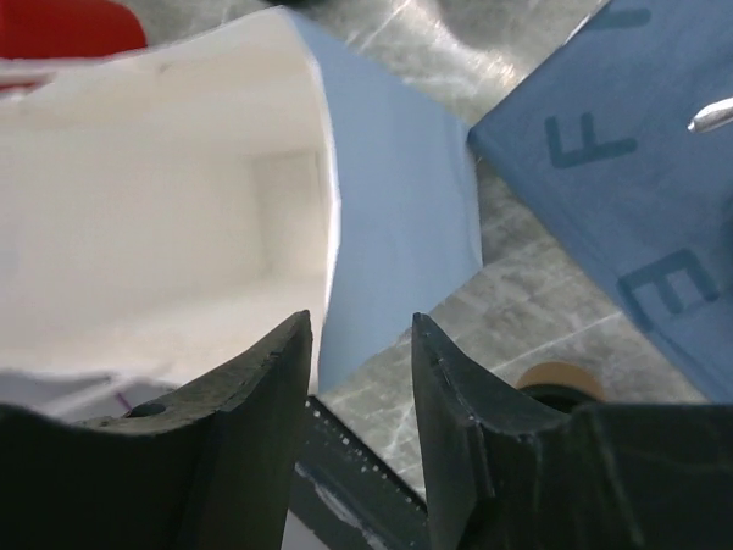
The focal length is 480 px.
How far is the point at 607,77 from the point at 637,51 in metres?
0.022

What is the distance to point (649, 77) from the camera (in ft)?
1.010

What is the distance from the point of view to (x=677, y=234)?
32.4cm

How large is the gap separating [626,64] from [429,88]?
0.457ft

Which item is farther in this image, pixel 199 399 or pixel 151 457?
pixel 199 399

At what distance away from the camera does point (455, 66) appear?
0.365 metres

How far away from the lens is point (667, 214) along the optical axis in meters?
0.323

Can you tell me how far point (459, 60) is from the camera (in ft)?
1.190

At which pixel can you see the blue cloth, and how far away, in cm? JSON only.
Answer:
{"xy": [611, 218], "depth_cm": 33.7}

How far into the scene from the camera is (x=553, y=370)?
34.5 centimetres

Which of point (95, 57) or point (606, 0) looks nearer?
point (606, 0)

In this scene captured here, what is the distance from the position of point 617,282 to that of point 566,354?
6.9 centimetres

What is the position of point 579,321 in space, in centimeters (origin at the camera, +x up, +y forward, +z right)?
(-3.6, 36.4, 16.4)

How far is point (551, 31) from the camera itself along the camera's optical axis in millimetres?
334

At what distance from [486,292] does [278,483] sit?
1.006 ft

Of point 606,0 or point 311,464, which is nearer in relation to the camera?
point 606,0

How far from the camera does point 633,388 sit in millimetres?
358

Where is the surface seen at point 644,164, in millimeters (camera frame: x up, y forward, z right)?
(76, 322, 191)
